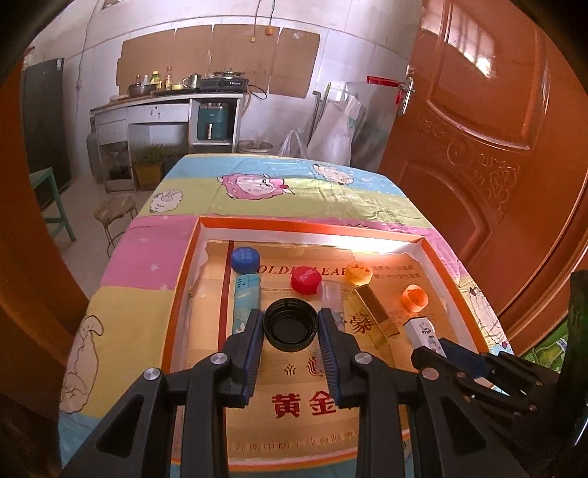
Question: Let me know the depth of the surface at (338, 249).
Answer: It's 0.275 m away.

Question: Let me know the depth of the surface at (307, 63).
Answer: It's 1.373 m away.

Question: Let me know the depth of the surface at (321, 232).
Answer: It's 0.262 m away.

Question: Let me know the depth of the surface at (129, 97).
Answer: It's 0.990 m away.

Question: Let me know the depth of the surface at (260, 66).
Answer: It's 1.353 m away.

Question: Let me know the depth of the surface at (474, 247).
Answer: It's 0.500 m away.

